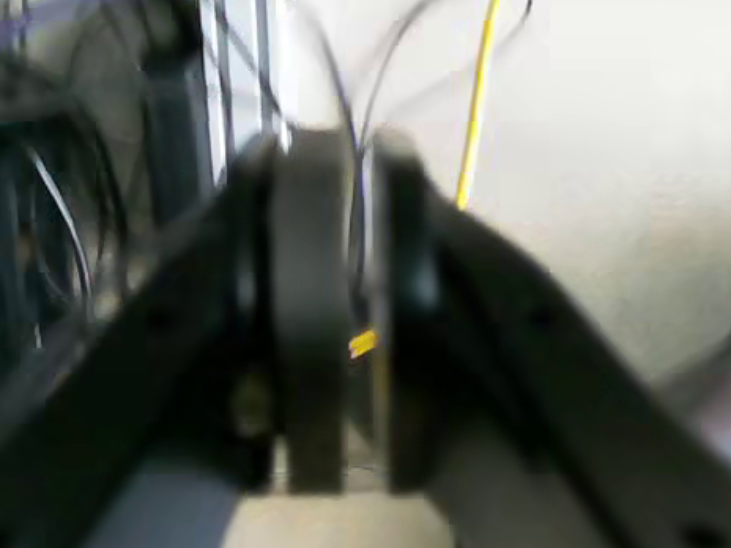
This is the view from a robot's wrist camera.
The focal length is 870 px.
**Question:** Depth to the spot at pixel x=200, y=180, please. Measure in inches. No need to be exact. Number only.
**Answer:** 27

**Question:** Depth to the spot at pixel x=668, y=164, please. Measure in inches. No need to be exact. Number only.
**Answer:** 27

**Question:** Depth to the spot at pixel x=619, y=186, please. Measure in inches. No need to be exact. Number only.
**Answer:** 28

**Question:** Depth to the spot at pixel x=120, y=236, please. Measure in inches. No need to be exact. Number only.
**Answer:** 29

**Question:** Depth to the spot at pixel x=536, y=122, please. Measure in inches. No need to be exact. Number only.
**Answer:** 27

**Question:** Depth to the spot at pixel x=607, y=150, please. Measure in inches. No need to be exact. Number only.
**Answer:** 27

